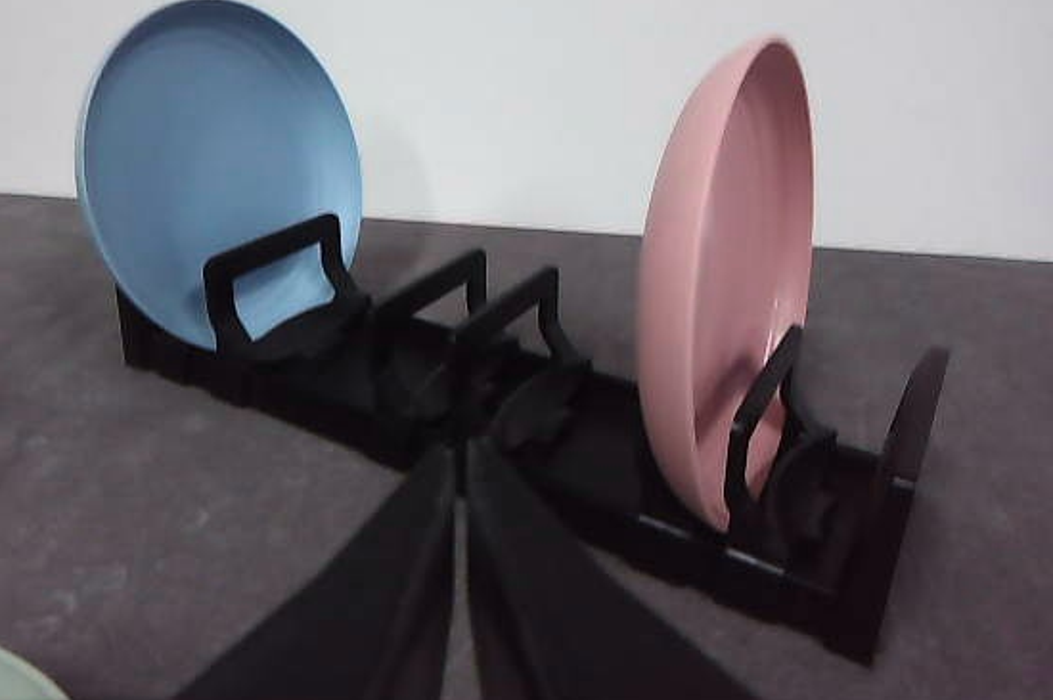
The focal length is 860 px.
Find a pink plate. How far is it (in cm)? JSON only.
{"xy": [718, 270], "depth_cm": 38.5}
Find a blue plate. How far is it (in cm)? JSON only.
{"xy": [221, 161], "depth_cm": 50.7}
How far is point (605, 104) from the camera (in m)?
0.704
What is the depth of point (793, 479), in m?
0.381
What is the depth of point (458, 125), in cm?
72.8
